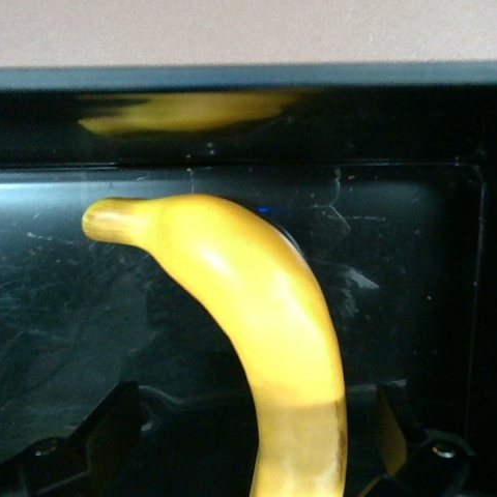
> I need to point straight at the banana at 236,264. How much left/right, how much up/down?
(a) left 0.5 centimeters / down 6.1 centimeters
(b) left 0.5 centimeters / up 6.1 centimeters
b
